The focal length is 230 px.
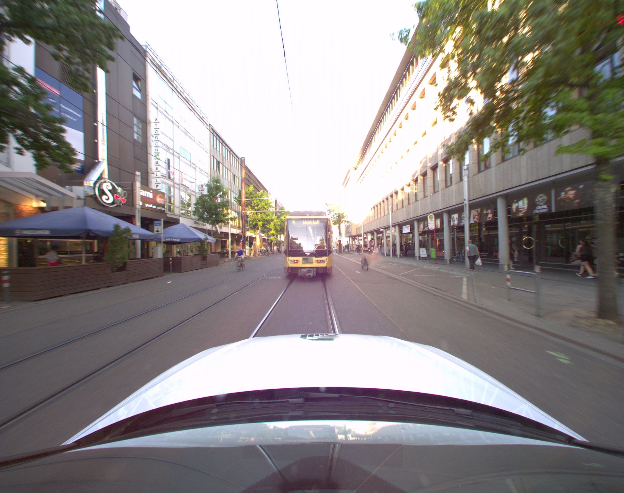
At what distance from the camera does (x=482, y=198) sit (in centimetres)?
1289

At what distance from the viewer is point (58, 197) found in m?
11.1

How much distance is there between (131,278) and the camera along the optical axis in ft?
35.0

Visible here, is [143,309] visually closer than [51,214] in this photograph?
Yes

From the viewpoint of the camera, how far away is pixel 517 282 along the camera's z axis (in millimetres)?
8790

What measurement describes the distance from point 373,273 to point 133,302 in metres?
11.0

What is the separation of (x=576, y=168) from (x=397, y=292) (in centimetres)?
768

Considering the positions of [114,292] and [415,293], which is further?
[114,292]

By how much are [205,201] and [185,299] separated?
15438 mm

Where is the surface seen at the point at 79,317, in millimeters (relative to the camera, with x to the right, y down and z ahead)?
(-5511, 1652, 5431)

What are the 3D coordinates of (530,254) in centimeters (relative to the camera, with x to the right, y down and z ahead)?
(1365, 58, 1486)

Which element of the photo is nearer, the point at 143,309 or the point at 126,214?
the point at 143,309

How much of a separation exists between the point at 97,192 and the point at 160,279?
5.33m

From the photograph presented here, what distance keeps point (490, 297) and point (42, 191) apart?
18.6m

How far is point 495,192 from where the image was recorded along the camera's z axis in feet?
39.1

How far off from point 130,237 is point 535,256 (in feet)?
68.6

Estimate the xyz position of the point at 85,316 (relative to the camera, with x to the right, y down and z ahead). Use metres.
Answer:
(-5.40, 1.64, 5.46)

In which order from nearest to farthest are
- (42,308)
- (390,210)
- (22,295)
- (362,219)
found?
1. (42,308)
2. (22,295)
3. (390,210)
4. (362,219)

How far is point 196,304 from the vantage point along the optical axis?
6.66m

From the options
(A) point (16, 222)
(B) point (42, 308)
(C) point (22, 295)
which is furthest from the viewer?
(A) point (16, 222)

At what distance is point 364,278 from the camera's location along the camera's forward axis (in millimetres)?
11347

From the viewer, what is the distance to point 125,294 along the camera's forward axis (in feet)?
26.4

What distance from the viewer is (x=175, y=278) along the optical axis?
40.5 ft
